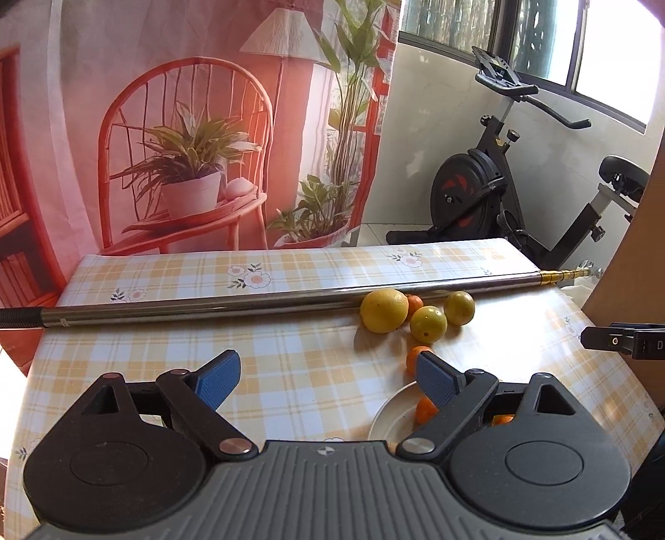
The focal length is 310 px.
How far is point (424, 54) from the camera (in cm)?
111.7
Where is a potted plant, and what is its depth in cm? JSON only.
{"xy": [190, 158], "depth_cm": 53.8}
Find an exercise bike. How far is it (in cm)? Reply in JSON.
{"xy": [474, 201], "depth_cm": 116.8}
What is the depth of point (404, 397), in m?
0.293
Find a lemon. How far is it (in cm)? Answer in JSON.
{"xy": [384, 308], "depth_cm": 36.1}
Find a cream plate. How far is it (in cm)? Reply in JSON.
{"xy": [393, 420], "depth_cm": 28.3}
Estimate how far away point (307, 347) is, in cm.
35.9
